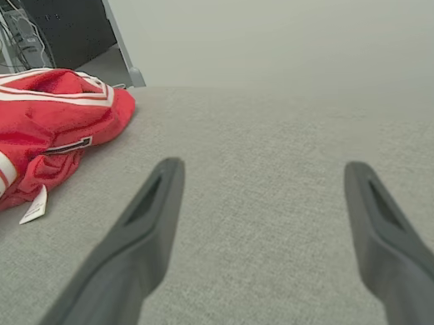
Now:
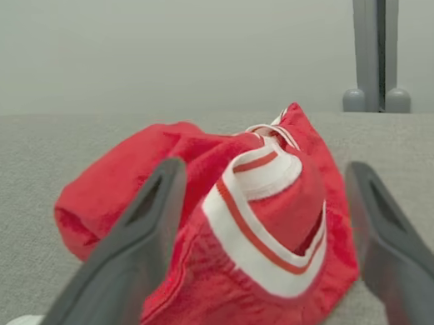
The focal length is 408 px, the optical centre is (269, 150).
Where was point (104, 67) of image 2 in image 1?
[267, 51]
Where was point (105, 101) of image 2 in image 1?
[261, 85]
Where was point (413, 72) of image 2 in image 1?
out of view
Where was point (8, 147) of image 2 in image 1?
[190, 115]
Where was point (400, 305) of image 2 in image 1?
on the gripper
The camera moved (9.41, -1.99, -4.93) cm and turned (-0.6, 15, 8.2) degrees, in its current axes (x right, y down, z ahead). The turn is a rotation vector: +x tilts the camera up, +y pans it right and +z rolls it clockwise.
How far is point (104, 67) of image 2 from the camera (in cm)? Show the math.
Match in image 1: (267, 51)
Lens distortion: small
With the camera's turn undone = (267, 51) rotated by (0.6, -15, -8.2) degrees = (142, 52)
Parallax in x = 142 - 104 = 38 px
Pixels from centre = 142 - 269 = -127 px
Depth = (focal length * move right - pixels from centre * move ahead) / parallax = (408 * 9.41 - (-127) * (-4.93)) / 38 = (3839.28 - 626.11) / 38 = 3213.17 / 38 = 84.6 cm
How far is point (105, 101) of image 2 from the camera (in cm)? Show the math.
Match in image 1: (261, 85)
Lens distortion: small
With the camera's turn undone = (261, 85) rotated by (0.6, -15, -8.2) degrees = (141, 87)
Parallax in x = 141 - 105 = 36 px
Pixels from centre = 141 - 269 = -128 px
Depth = (focal length * move right - pixels from centre * move ahead) / parallax = (408 * 9.41 - (-128) * (-4.93)) / 36 = (3839.28 - 631.04) / 36 = 3208.24 / 36 = 89.1 cm
